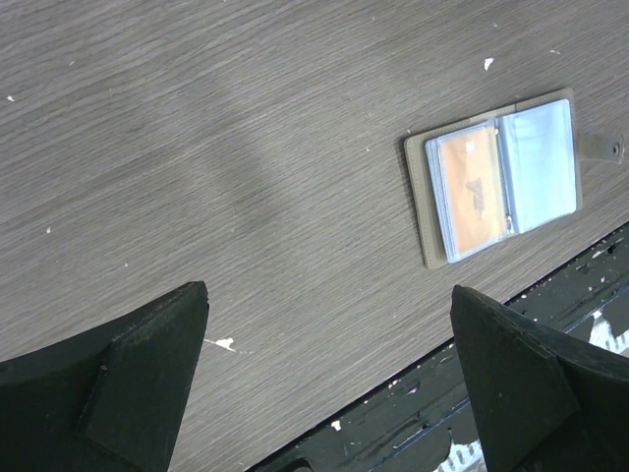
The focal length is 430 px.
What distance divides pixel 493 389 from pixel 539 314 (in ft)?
1.033

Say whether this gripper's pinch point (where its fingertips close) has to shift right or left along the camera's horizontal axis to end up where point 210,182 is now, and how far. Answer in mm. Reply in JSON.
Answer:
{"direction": "left", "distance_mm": 69}

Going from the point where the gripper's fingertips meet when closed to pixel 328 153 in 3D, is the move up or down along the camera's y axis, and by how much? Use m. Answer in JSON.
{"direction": "up", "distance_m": 0.075}

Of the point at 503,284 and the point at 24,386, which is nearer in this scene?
the point at 24,386

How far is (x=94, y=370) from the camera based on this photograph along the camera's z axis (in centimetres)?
8.1

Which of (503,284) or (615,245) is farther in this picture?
(615,245)

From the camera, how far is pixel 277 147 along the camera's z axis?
27.9 cm

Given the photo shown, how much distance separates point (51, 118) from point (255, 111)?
0.113 m

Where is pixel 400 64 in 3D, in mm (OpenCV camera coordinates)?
(60, -119, 292)

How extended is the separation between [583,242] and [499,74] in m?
0.177

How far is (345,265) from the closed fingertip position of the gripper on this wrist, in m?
0.162

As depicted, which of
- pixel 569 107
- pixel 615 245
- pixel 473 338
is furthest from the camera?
pixel 615 245

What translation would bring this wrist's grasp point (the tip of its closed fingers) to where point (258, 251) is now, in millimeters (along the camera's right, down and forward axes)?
(-41, -8, 140)

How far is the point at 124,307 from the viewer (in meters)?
0.271

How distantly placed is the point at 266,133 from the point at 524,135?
200mm

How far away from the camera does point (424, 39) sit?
11.56 inches

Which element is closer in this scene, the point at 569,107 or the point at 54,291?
the point at 54,291

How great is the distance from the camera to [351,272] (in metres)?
0.313

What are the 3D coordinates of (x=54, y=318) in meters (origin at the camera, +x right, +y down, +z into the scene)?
(-0.156, 0.049, 0.261)

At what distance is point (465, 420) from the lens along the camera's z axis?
37.0 centimetres

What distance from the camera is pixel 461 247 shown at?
31.6 centimetres

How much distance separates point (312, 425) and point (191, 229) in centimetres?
17.8

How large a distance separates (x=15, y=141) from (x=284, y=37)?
16.4 cm

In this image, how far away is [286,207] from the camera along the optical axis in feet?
0.948

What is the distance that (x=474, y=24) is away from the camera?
11.91 inches

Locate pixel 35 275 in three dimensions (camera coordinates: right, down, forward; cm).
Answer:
(-16.2, 2.3, 25.3)

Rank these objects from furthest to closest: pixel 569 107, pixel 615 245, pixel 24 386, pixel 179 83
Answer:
pixel 615 245 → pixel 569 107 → pixel 179 83 → pixel 24 386
